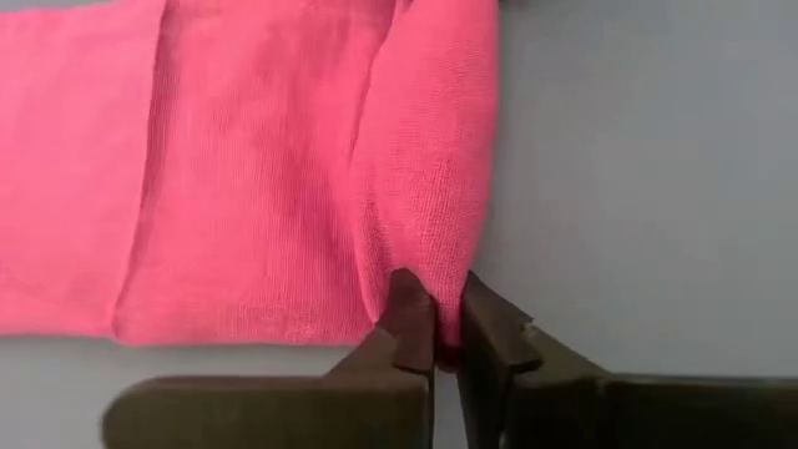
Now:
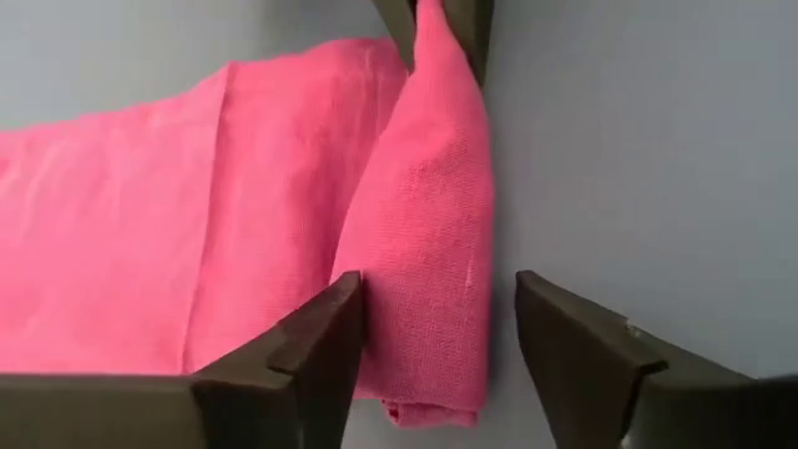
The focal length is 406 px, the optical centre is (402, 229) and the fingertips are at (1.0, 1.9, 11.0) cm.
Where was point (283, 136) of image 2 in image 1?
[244, 70]
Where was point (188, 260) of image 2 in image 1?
[124, 195]
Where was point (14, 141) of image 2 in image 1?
out of view
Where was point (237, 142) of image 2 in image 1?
[183, 69]
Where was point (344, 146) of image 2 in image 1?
[314, 90]
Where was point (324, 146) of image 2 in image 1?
[294, 88]
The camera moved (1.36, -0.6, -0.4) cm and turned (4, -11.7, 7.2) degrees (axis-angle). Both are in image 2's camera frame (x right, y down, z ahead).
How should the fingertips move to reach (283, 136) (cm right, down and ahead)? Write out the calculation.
Match in image 1: (244, 70)
Lens distortion: small
Corrected for the turn = (244, 70) rotated by (-4, 11.7, -7.2) degrees = (321, 124)
Parallax in x = 321 − 283 = 38 px
Pixels from centre = 321 − 402 = -81 px
Depth = (focal length × move right − pixels from centre × move ahead) / parallax = (406 × 1.36 − (-81) × (-0.4)) / 38 = (552.16 − 32.4) / 38 = 519.76 / 38 = 13.7 cm
Right of the camera = (x − centre x) × depth / focal length = (283 − 402) × 13.7 / 406 = -4.0 cm
Down from the camera = (y − centre y) × depth / focal length = (136 − 229) × 13.7 / 406 = -3.1 cm
Offset = (right, down, depth) − fingertips = (-4.0, -3.1, 13.7) − (1.0, 1.9, 11.0) = (-5.0, -5.0, 2.7) cm
Would the fingertips close on that exact spot? no
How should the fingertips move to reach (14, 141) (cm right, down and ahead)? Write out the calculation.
Match in image 1: out of view, so can't triangulate
Depth ≈ 18.9 cm
Right of the camera ≈ -18.3 cm
Down from the camera ≈ -4.2 cm
Offset = (right, down, depth) − fingertips = (-18.3, -4.2, 18.9) − (1.0, 1.9, 11.0) = (-19.3, -6.1, 7.9) cm
Would the fingertips close on that exact spot? no
